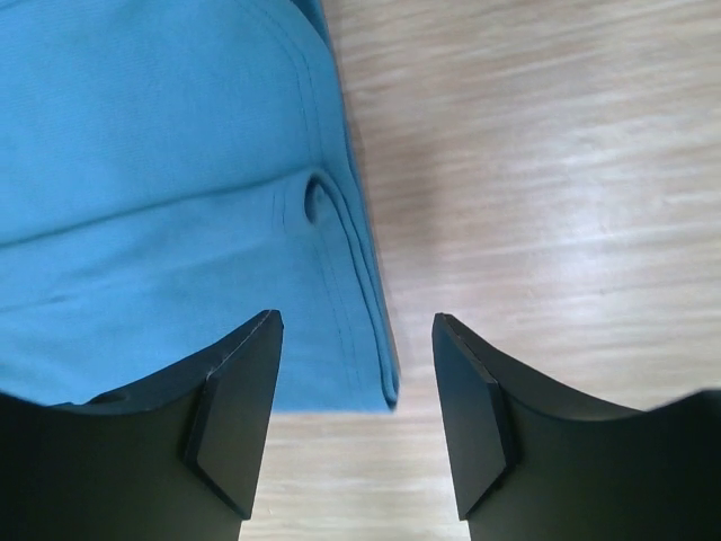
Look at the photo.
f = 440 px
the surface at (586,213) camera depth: 17.8 centimeters
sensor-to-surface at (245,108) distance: 18.8 centimeters
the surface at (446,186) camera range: 18.5 centimeters
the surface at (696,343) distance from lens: 18.8 centimeters
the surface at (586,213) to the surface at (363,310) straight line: 10.4 centimeters
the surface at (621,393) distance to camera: 20.2 centimeters
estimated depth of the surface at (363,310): 20.8 centimeters
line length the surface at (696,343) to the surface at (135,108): 26.7 centimeters
